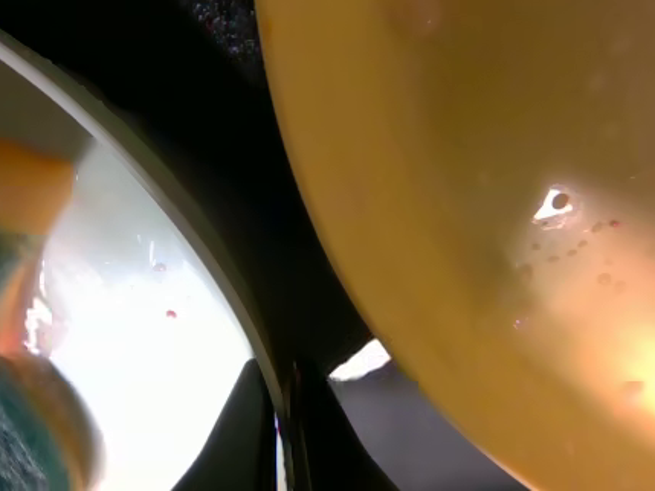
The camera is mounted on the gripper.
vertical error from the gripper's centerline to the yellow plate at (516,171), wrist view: 46 mm up
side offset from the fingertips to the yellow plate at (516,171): 37 mm to the right
